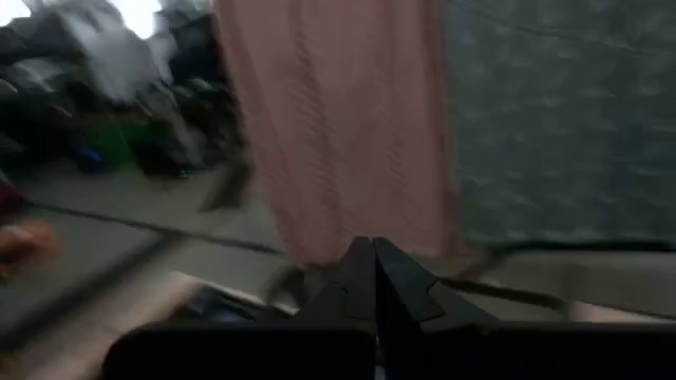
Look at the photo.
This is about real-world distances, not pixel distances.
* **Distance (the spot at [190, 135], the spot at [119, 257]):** 7.1 feet
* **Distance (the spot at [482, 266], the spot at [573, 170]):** 1.9 feet
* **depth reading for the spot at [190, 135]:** 14.6 feet
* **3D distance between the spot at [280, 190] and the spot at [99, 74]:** 13.7 feet
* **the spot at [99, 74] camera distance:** 14.5 feet
